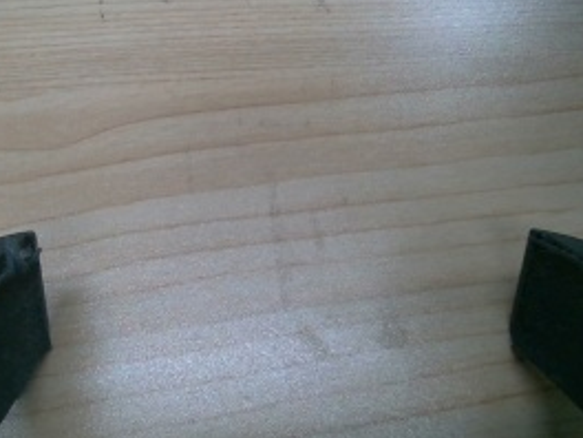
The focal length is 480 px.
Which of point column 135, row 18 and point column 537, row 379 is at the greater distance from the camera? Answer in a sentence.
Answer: Of point column 135, row 18 and point column 537, row 379, the one farther from the camera is point column 135, row 18.
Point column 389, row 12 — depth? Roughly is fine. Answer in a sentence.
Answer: The camera depth at point column 389, row 12 is 6 in.
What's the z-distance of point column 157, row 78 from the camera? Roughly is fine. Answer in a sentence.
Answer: The depth of point column 157, row 78 is 5 in.
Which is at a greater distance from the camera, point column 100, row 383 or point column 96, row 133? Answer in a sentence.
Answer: Of point column 100, row 383 and point column 96, row 133, the one with the larger depth is point column 96, row 133.
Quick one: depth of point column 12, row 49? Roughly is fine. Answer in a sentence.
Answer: The z-distance from the camera to point column 12, row 49 is 5 in.
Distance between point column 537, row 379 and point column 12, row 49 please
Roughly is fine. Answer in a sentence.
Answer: Measured point to point, point column 537, row 379 and point column 12, row 49 are 6 in apart.
